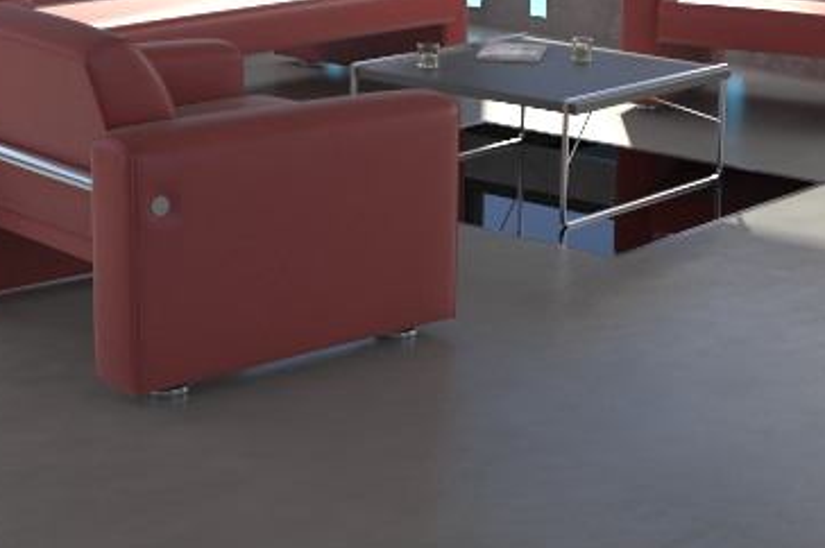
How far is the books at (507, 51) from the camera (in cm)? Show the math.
Edges: (479, 47), (546, 51)
True span ≈ 25.2 cm
Span in the image = sqrt((546 - 479)^2 + (51 - 47)^2) = 67 px
Focal length ≈ 2010 px
Depth = focal length * true span / span in the image = 2010 * 25.2 / 67 = 756.0 cm
